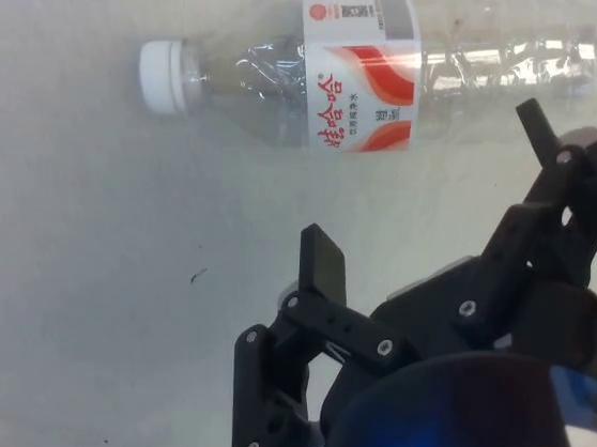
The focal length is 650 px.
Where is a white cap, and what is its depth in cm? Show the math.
Pixel: (161, 56)
Edges: (141, 79), (182, 76)
Apparent size = sqrt((182 - 141)^2 + (79 - 76)^2) = 41 px
Physical size: about 1.8 cm
Distance = focal length * physical size / apparent size = 650 * 1.8 / 41 = 28.5 cm
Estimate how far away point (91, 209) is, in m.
0.386
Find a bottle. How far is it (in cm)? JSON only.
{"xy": [346, 75], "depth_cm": 27.2}
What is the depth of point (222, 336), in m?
0.469
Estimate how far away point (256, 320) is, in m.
0.459
